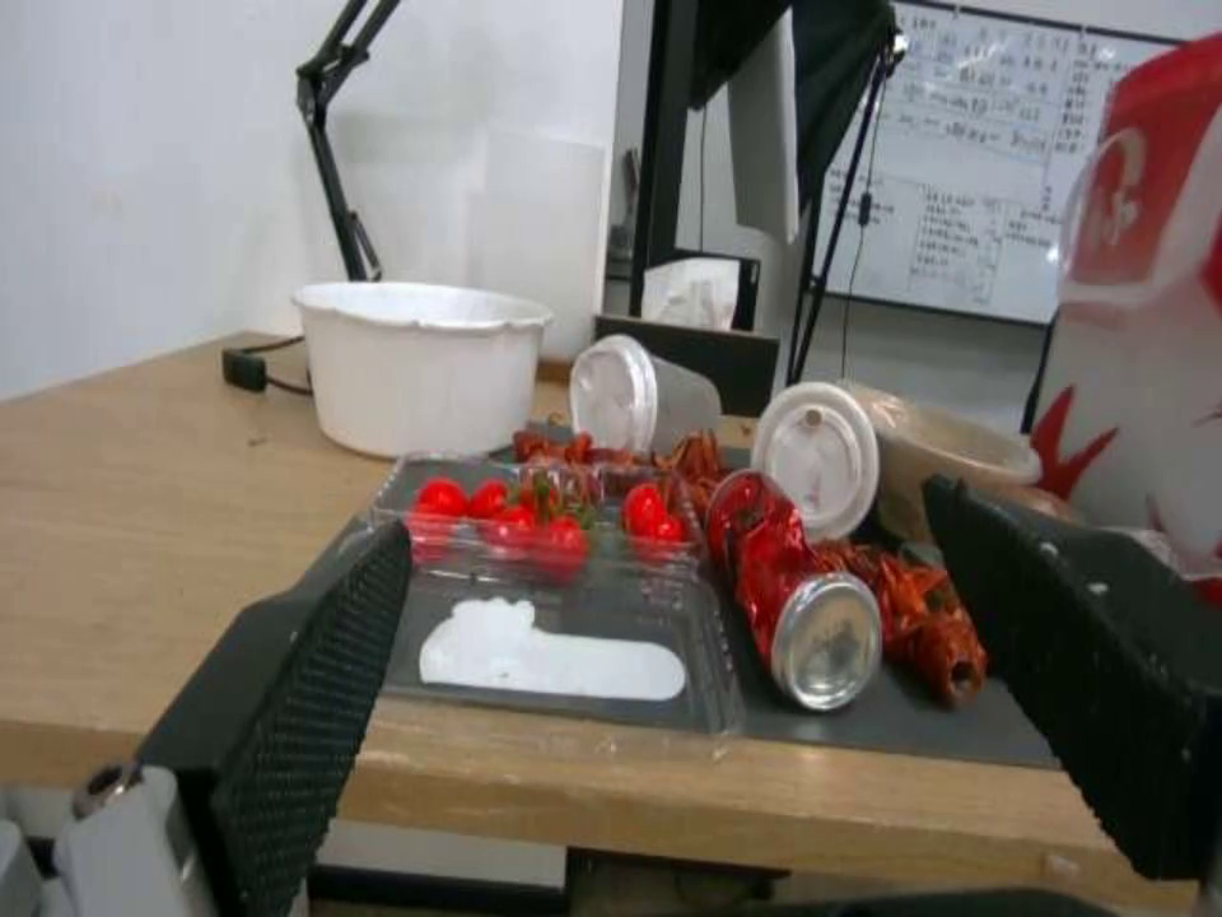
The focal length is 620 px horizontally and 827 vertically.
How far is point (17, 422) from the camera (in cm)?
46.7
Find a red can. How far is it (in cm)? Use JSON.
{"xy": [797, 591], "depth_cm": 27.1}
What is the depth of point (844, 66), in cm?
131.3
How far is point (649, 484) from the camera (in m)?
0.41
